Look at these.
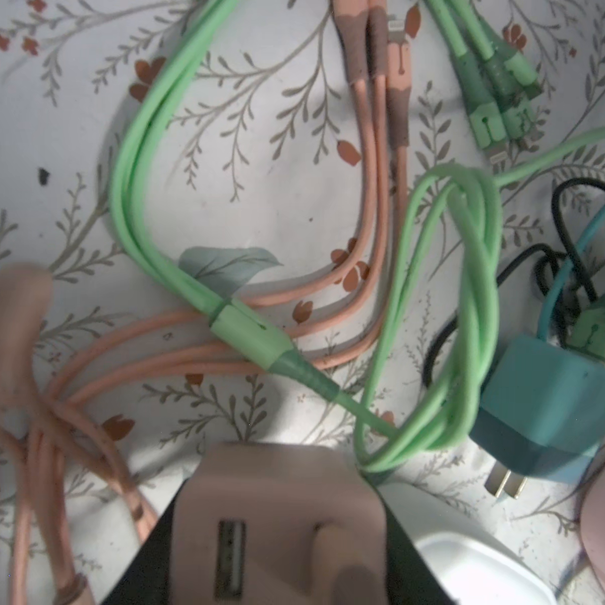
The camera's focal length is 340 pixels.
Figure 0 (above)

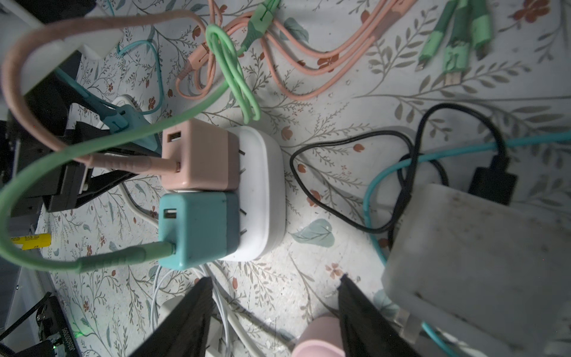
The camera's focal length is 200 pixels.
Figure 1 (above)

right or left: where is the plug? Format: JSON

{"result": "left"}

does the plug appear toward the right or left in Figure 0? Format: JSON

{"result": "right"}

